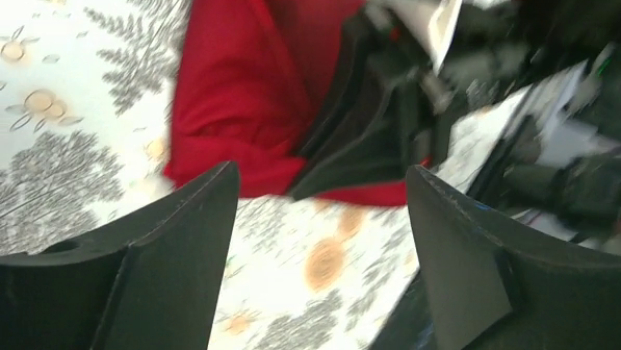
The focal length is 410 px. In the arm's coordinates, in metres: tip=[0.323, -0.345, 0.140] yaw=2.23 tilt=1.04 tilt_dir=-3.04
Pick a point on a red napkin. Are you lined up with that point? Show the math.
Red napkin: pixel (272, 7)
Going straight down, the gripper lands at: (198, 147)
Error right in the picture ~ 0.053 m
Error up in the picture ~ 0.085 m
Picture right, in the arm's axes = (cos(yaw), sin(yaw)) = (cos(2.23), sin(2.23)) = (-0.612, 0.790)
Picture up, in the arm's axes = (-sin(yaw), cos(yaw)) = (-0.790, -0.612)
Move = error right * picture right + error up * picture up = 0.053 * (-0.612, 0.790) + 0.085 * (-0.790, -0.612) = (-0.100, -0.010) m
Goal = tip + move = (0.323, -0.345) + (-0.100, -0.010) = (0.223, -0.355) m
Distance to move = sqrt((-0.100)**2 + (-0.010)**2) = 0.100 m
Lined up (within 0.02 m)? 0.100 >= 0.02, so no
